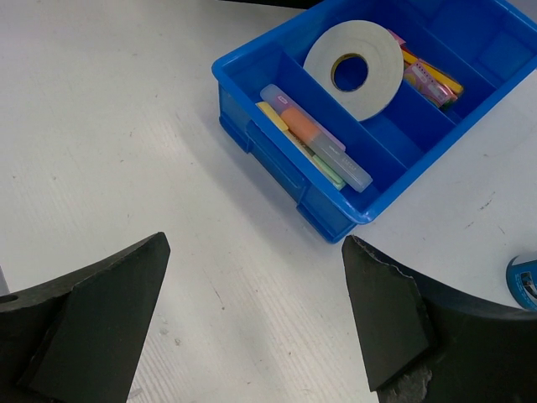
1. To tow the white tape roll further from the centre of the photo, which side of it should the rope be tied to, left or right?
right
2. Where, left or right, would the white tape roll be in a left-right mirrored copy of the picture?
left
